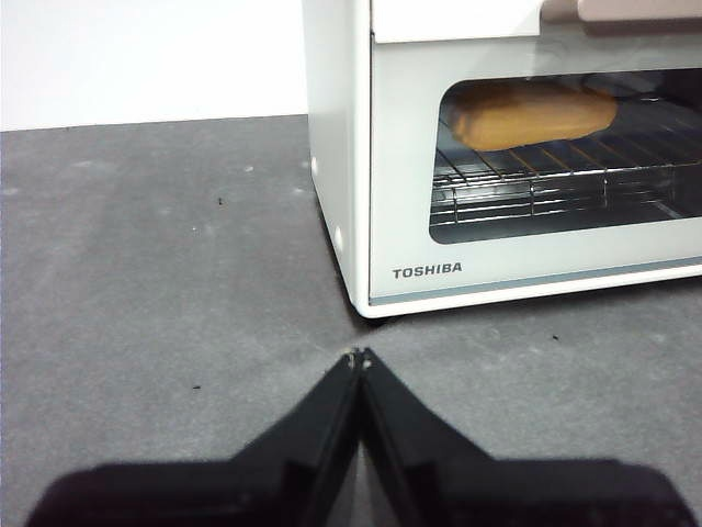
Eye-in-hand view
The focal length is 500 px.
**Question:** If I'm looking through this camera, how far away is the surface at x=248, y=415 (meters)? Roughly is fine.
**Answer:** 0.26 m

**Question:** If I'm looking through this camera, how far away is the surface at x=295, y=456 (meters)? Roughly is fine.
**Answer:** 0.08 m

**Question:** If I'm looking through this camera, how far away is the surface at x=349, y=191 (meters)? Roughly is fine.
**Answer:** 0.26 m

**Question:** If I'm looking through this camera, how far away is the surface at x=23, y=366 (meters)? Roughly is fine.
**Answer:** 0.29 m

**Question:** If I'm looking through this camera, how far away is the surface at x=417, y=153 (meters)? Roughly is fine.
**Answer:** 0.24 m

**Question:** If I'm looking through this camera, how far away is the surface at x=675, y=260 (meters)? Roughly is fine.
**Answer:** 0.31 m

